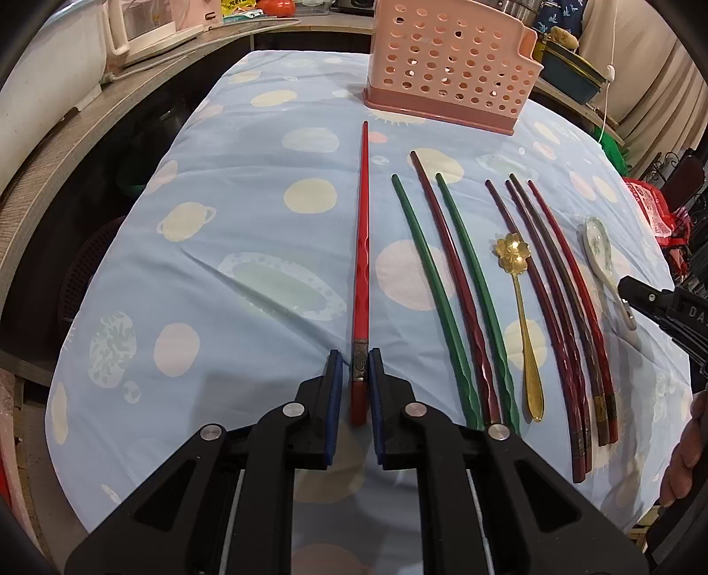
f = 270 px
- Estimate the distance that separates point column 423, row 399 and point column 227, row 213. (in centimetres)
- Around 15.9 centimetres, point to point.
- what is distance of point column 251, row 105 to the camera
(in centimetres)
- Approximately 23.3 centimetres.
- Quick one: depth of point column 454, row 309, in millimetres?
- It's 143 millimetres away.
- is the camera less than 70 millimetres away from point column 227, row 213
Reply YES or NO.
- NO
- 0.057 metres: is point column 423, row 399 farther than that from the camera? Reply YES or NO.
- YES
